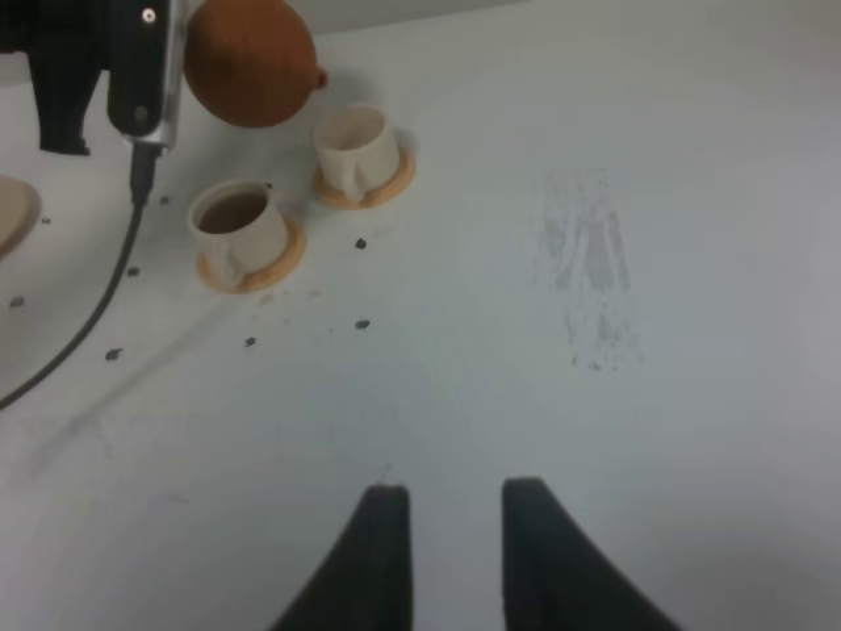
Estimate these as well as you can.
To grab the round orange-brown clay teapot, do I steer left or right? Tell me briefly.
Left!
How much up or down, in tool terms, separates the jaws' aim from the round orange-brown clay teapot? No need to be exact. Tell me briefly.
Estimate: 38 mm up.
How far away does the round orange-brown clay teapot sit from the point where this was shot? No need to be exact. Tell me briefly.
Depth: 390 mm.
